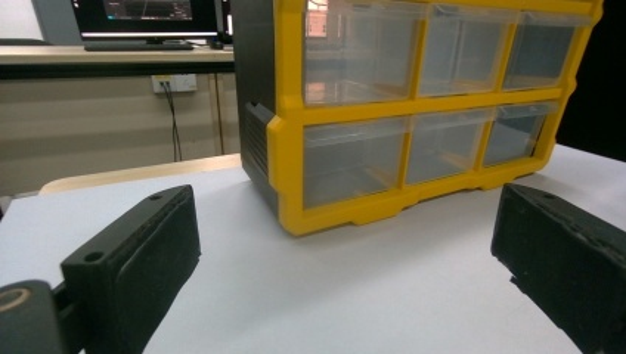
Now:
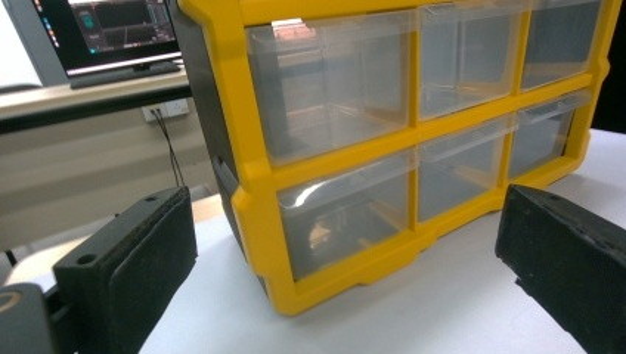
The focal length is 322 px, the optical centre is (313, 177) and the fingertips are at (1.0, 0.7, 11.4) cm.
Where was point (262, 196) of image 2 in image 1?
[293, 125]
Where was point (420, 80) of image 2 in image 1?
[423, 63]
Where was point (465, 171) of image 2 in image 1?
[448, 156]
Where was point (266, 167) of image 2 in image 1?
[300, 102]
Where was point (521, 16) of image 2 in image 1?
[509, 27]
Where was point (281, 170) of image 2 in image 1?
[309, 109]
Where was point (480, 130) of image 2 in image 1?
[465, 114]
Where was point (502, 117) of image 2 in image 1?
[485, 108]
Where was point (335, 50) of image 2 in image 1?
[361, 27]
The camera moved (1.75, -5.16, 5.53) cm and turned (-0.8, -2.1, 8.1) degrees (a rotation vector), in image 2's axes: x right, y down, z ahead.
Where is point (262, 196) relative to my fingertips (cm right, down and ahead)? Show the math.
Match in image 1: (293, 125)
Lens distortion: small
With the camera's turn undone = (293, 125) rotated by (0.8, 2.1, -8.1) degrees = (297, 123)
Shift in y = 123 - 196 = -73 px
Pixels from centre = 123 - 177 = -54 px
Depth = (focal length * move down - pixels from centre * move ahead) / shift = (322 * (-5.16) - (-54) * 5.53) / (-73) = (-1661.52 - (-298.62)) / (-73) = -1362.9 / (-73) = 18.7 cm
Right of the camera = (x - centre x) * depth / focal length = (262 - 313) * 18.7 / 322 = -3.0 cm
Down from the camera = (y - centre y) * depth / focal length = (196 - 177) * 18.7 / 322 = 1.1 cm
Offset = (right, down, depth) - fingertips = (-3.0, 1.1, 18.7) - (1.0, 0.7, 11.4) = (-4.0, 0.4, 7.3) cm
Would the fingertips close on that exact spot? no
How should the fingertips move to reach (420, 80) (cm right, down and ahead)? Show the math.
Match in image 1: (423, 63)
Lens distortion: small
With the camera's turn undone = (423, 63) rotated by (0.8, 2.1, -8.1) degrees = (419, 41)
Shift in y = 41 - 80 = -39 px
Pixels from centre = 41 - 177 = -136 px
Depth = (focal length * move down - pixels from centre * move ahead) / shift = (322 * (-5.16) - (-136) * 5.53) / (-39) = (-1661.52 - (-752.08)) / (-39) = -909.44 / (-39) = 23.3 cm
Right of the camera = (x - centre x) * depth / focal length = (420 - 313) * 23.3 / 322 = 7.7 cm
Down from the camera = (y - centre y) * depth / focal length = (80 - 177) * 23.3 / 322 = -7.0 cm
Offset = (right, down, depth) - fingertips = (7.7, -7.0, 23.3) - (1.0, 0.7, 11.4) = (6.7, -7.7, 11.9) cm
Would the fingertips close on that exact spot? no
